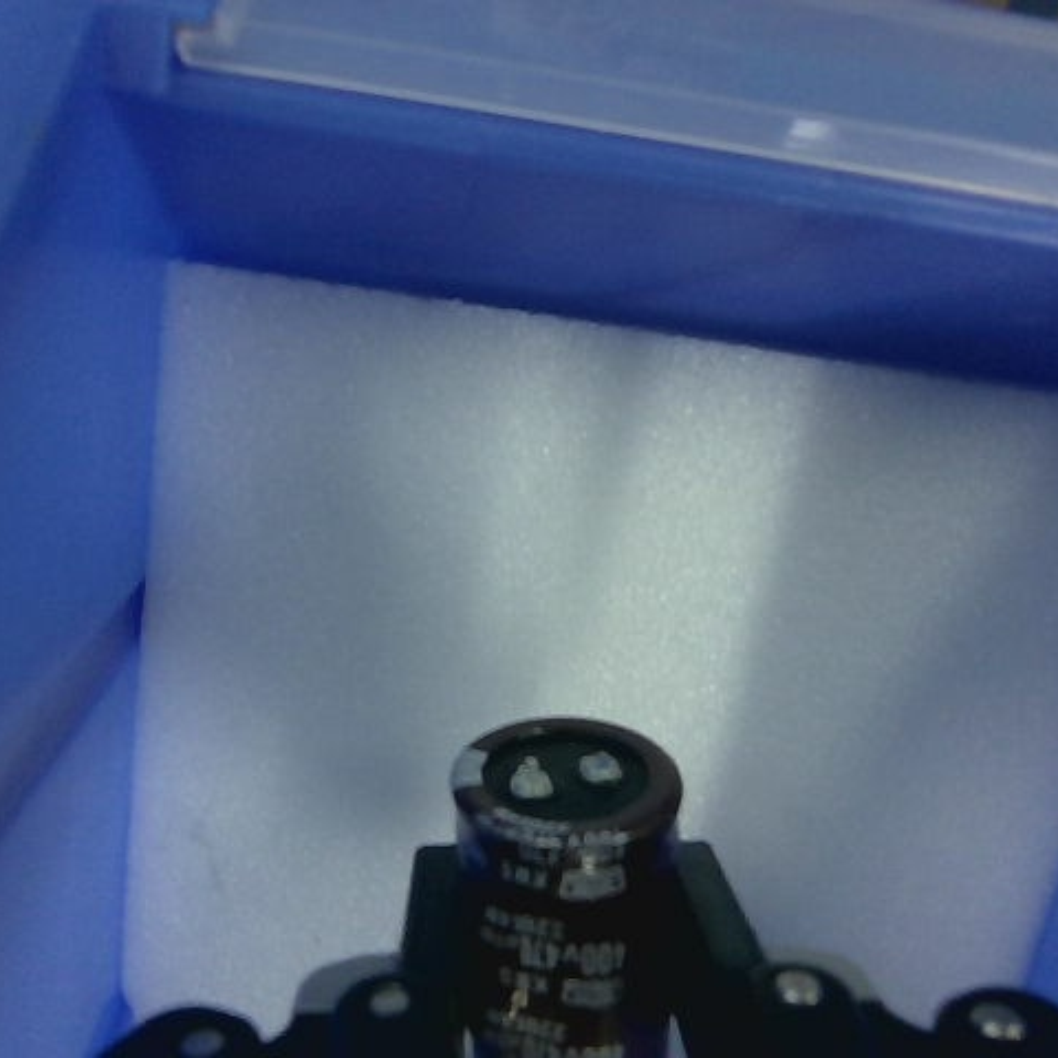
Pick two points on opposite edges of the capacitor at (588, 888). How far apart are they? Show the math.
True size ≈ 2.6 cm
Edge pixels: (463, 888), (668, 888)
Apparent size = 668 - 463 = 205 px
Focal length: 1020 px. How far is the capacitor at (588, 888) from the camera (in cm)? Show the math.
Depth = focal length * true size / apparent size = 1020 * 2.6 / 205 = 12.9 cm
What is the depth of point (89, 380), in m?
0.14
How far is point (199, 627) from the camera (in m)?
0.20
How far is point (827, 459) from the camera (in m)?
0.20
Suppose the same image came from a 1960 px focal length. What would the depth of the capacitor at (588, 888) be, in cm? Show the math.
Depth = focal length * true size / apparent size = 1960 * 2.6 / 205 = 24.9 cm
